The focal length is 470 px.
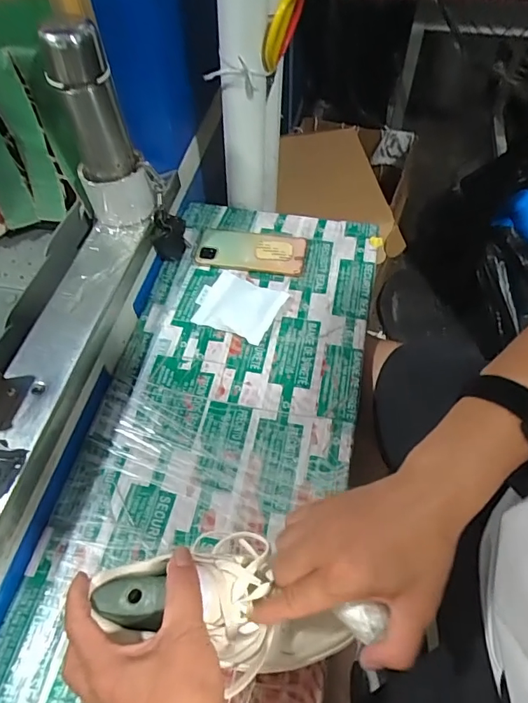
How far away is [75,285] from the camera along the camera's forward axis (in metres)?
0.599

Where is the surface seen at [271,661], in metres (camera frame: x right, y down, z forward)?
(0.007, 0.271, 0.413)

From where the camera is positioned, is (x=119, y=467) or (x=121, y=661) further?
(x=119, y=467)

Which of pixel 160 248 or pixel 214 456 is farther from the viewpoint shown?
pixel 160 248

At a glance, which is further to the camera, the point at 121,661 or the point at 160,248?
the point at 160,248

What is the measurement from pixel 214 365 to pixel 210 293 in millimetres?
117

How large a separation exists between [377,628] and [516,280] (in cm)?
111.2

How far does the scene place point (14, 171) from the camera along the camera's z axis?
0.640 meters

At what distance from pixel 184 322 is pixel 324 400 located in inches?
8.98

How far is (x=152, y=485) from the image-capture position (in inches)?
21.19

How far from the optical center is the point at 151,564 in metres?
0.413

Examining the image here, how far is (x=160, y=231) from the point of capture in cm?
69.6

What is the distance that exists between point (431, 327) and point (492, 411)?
45.64 inches

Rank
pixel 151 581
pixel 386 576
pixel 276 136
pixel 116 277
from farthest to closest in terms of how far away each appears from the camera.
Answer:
pixel 276 136
pixel 116 277
pixel 151 581
pixel 386 576

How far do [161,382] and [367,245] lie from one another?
38.1 cm

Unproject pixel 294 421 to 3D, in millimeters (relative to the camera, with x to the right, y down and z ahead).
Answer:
(38, 85, 578)

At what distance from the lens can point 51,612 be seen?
0.473m

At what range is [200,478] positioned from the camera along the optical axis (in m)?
0.543

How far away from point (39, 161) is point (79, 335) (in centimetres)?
26.3

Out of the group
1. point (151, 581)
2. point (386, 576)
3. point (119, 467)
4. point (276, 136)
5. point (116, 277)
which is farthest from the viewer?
point (276, 136)

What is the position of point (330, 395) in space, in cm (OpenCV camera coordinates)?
(8.4, 5.6, 59.8)

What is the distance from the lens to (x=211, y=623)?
0.380 meters

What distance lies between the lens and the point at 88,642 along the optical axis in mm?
346
